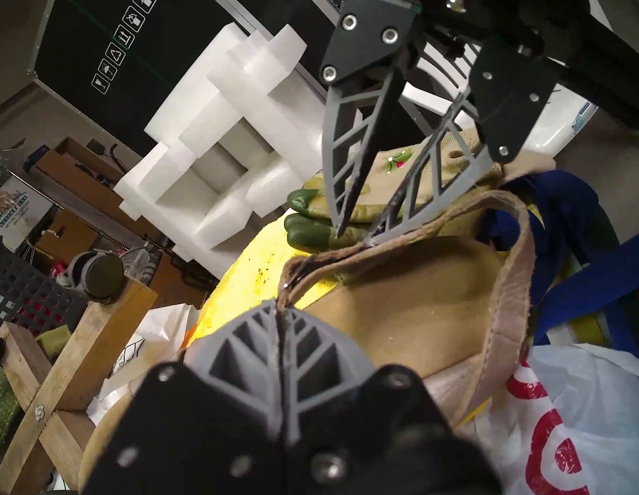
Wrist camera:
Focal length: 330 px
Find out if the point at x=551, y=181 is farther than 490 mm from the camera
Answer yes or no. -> No
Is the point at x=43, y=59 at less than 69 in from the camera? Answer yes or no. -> Yes
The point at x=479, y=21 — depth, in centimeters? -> Around 9.5 cm
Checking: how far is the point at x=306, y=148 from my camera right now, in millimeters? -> Around 814 mm
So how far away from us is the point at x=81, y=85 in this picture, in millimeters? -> Around 1069 mm
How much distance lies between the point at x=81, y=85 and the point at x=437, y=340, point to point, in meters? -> Around 1.526 m
